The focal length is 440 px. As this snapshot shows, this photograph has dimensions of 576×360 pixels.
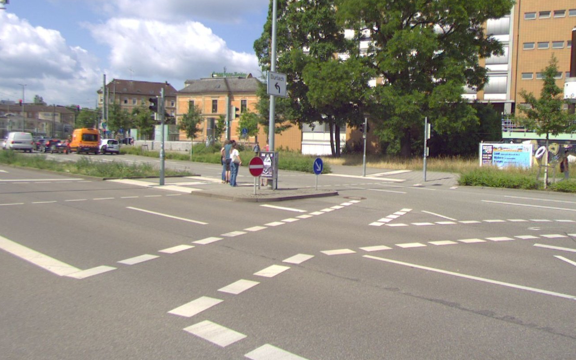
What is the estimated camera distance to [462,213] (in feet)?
36.2

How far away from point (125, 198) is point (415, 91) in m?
25.3

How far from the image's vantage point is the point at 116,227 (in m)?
7.80

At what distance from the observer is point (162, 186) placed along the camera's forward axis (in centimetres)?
1585

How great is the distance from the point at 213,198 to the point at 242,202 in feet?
3.25

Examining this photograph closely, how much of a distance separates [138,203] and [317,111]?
31.9 m

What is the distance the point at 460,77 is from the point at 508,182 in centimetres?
1468

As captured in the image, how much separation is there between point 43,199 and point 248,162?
517 centimetres

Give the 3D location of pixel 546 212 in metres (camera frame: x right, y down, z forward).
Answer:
(7.11, 0.86, 11.67)

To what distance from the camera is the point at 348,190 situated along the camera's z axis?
16.4 m

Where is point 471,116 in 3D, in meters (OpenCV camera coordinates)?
(13.87, -4.60, 32.20)

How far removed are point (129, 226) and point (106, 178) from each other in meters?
11.5

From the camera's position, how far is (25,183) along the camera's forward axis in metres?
15.2

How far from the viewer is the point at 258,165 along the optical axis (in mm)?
13228

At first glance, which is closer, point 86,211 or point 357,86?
point 86,211

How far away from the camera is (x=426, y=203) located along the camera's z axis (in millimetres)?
12902

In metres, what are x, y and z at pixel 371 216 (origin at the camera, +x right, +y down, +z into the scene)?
(1.97, 0.81, 10.24)

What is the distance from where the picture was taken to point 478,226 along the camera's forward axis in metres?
9.21

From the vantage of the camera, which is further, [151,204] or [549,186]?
[549,186]

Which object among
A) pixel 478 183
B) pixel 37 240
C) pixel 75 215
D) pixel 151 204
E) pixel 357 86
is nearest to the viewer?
pixel 37 240

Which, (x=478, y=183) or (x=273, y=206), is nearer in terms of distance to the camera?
(x=273, y=206)

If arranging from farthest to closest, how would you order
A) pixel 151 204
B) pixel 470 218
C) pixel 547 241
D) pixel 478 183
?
pixel 478 183 → pixel 151 204 → pixel 470 218 → pixel 547 241

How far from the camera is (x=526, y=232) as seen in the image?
8.51 meters
